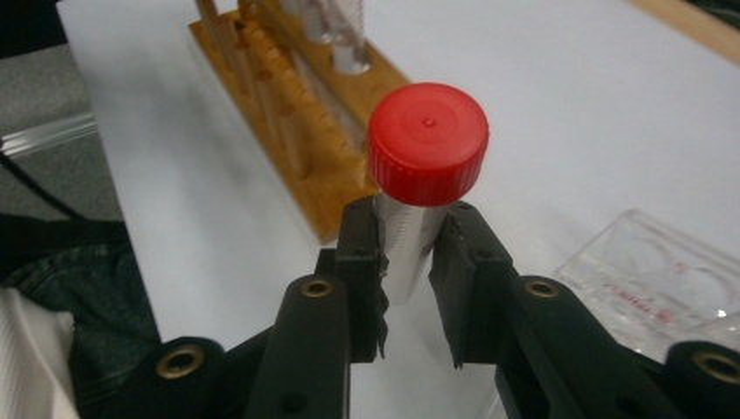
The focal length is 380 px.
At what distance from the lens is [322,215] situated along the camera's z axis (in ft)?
0.748

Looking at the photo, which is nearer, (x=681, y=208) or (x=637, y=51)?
(x=681, y=208)

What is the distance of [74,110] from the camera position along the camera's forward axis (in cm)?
115.6

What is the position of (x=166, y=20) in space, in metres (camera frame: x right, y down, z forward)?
(-0.189, -0.176, 0.351)

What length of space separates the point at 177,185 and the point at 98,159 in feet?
3.399

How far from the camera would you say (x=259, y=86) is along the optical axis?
0.209 m

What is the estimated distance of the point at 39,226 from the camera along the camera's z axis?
321 millimetres

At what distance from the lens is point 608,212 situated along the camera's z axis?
253 millimetres

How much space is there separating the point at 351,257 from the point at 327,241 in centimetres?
15.6

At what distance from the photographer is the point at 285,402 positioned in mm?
47

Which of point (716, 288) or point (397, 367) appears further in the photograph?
point (397, 367)

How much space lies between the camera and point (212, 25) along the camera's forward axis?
263mm

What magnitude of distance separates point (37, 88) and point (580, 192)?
5.151 feet

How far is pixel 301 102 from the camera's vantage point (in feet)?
0.910

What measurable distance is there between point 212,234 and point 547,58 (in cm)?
31.7

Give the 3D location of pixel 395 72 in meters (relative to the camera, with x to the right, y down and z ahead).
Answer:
(0.013, -0.069, 0.191)

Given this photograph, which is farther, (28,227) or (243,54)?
(28,227)
